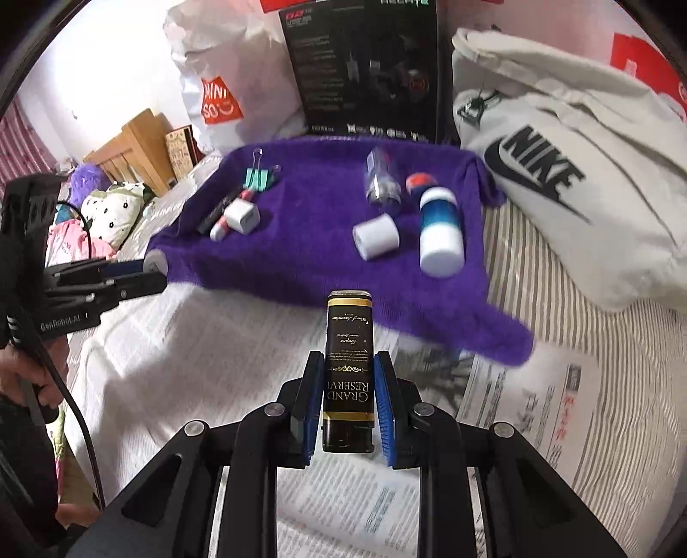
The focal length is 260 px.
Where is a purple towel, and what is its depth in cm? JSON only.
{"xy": [301, 254], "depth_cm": 23.8}
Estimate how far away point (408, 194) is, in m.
0.26
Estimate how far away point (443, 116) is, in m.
0.27
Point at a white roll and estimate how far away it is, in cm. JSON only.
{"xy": [375, 237], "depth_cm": 20.6}
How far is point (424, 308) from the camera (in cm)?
16.2
